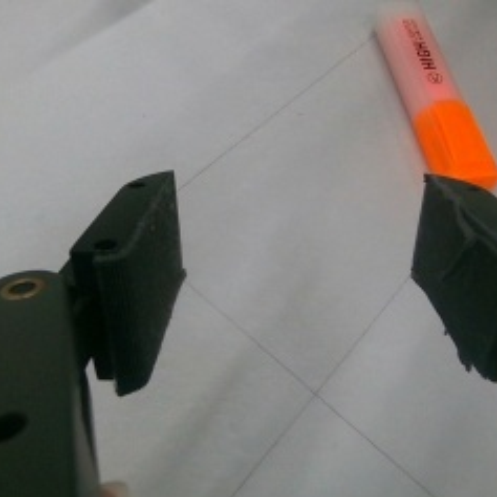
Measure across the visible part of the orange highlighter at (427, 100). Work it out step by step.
Physical size ≈ 2.2 cm
Edges: (408, 110), (456, 88)
Apparent size = √((456 - 408)² + (110 - 88)²) = 53 px
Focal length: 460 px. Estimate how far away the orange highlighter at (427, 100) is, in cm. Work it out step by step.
Distance = focal length × physical size / apparent size = 460 × 2.2 / 53 = 19.1 cm
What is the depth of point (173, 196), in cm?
10.8
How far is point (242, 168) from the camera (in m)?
0.190
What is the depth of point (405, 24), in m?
0.219
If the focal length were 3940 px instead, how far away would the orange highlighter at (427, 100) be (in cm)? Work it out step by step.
Distance = focal length × physical size / apparent size = 3940 × 2.2 / 53 = 163.5 cm
